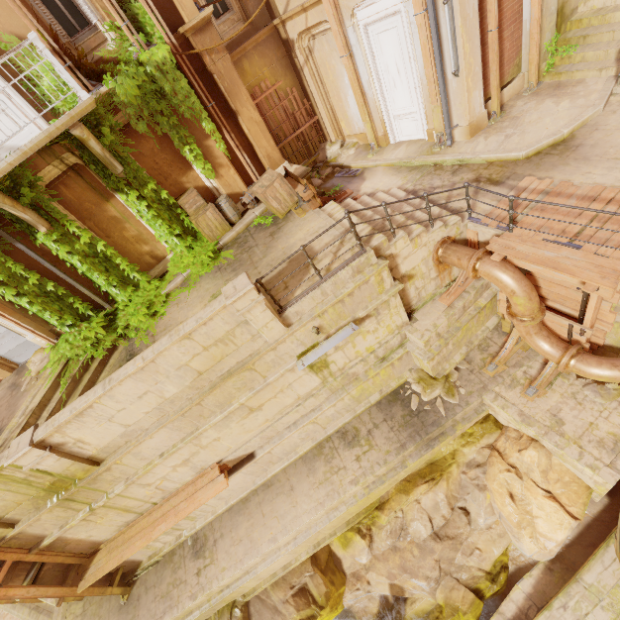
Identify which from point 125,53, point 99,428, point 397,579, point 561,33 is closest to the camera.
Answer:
point 99,428

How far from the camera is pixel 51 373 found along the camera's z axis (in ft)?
28.6

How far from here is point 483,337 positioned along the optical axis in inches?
363

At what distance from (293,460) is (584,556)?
7.29 m

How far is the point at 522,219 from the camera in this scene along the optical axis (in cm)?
703

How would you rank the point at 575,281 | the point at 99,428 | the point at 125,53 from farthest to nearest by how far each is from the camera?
the point at 125,53, the point at 99,428, the point at 575,281

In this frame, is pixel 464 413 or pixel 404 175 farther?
pixel 404 175

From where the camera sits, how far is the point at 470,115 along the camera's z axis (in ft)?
29.9

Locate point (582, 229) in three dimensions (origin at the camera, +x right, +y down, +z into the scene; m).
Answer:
(5.40, -1.59, 6.30)

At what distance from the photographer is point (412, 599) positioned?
8540 millimetres

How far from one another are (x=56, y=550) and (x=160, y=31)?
43.3ft

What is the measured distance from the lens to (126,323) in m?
9.19

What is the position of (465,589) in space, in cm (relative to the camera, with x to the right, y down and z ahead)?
(394, 712, 802)

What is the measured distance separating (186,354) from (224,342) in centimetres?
77

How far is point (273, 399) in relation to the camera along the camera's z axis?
812cm

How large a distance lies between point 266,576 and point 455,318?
914cm

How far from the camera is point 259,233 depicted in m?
9.53

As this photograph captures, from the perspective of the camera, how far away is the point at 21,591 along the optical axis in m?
7.25

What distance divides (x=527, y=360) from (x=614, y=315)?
246cm

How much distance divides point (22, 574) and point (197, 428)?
18.3 ft

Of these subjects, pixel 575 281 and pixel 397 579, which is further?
pixel 397 579

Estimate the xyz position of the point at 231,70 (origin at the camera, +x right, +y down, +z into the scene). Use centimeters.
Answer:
(-219, -662, 882)

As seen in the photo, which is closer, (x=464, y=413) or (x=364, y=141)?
(x=464, y=413)
